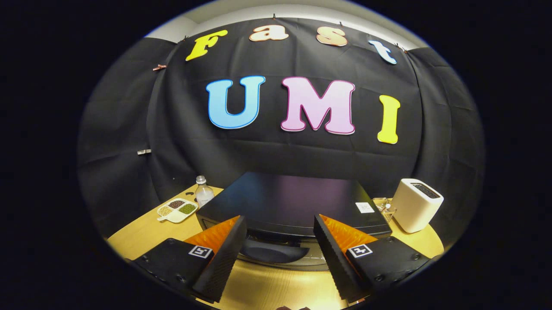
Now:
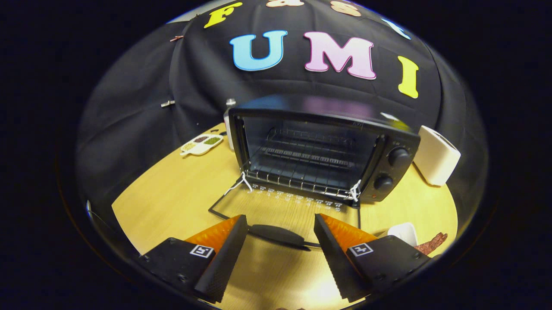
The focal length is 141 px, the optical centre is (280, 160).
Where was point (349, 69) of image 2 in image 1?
[327, 126]
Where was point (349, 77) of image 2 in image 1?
[327, 135]
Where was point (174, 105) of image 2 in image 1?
[150, 155]
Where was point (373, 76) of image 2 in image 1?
[352, 130]
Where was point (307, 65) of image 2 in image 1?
[283, 124]
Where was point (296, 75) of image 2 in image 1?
[272, 135]
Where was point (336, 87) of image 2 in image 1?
[313, 148]
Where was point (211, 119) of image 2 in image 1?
[186, 175]
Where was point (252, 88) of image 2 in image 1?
[226, 149]
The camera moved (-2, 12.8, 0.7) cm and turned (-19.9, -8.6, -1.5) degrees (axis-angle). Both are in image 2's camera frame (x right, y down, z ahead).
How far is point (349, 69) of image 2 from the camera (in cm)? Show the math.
Match in image 1: (327, 126)
Lens distortion: too large to triangulate
Depth ≈ 48.1 cm
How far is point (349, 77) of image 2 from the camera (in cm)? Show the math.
Match in image 1: (327, 135)
Lens distortion: too large to triangulate
Depth ≈ 50.7 cm
